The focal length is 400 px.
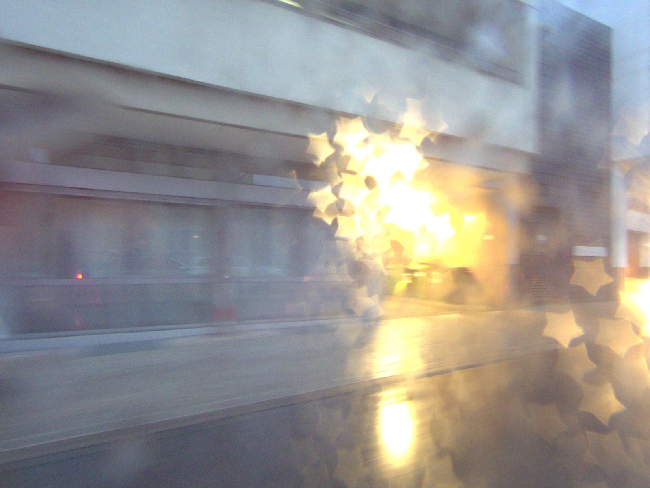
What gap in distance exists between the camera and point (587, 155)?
471 inches

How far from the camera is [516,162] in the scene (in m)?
8.32

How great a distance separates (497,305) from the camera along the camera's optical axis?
10.6m

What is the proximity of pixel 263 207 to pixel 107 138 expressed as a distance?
2759mm

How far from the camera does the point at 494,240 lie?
10.8m

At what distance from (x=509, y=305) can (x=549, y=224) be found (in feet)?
9.19

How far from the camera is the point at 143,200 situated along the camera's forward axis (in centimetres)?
670

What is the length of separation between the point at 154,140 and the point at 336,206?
3427mm

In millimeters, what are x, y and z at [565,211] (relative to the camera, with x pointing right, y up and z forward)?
(7123, 915, 11565)

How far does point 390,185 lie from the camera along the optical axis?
1073 cm

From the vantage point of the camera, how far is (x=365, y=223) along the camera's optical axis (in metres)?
8.50

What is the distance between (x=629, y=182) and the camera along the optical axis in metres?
13.0

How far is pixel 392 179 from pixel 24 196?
7.32m

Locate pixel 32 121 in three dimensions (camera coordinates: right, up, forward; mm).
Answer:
(-4231, 1706, 5997)

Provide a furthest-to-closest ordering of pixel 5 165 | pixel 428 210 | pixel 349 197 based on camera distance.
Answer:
pixel 428 210 → pixel 349 197 → pixel 5 165

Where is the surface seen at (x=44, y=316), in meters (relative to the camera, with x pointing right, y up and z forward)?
(-4.14, -1.03, 6.08)

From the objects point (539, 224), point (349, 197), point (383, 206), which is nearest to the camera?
point (349, 197)

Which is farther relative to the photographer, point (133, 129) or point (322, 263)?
point (322, 263)

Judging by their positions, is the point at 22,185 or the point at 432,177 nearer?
the point at 22,185

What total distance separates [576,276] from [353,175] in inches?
310

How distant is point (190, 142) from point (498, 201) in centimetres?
796

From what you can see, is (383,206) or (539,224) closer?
(383,206)

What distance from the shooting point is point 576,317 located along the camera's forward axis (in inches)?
346
